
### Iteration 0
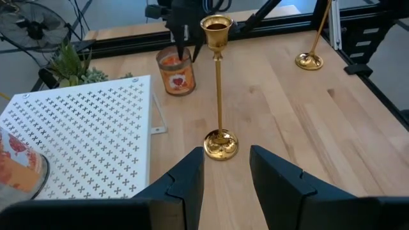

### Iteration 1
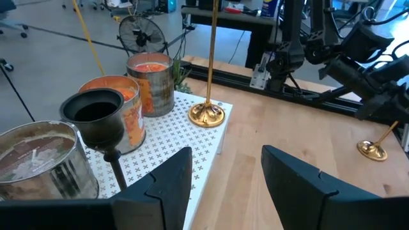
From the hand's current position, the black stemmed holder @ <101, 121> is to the left.
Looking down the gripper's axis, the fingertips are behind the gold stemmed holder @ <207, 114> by 240 millimetres.
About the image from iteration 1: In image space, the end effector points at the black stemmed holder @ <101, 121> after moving up.
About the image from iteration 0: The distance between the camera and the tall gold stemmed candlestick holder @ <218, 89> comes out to 277 millimetres.
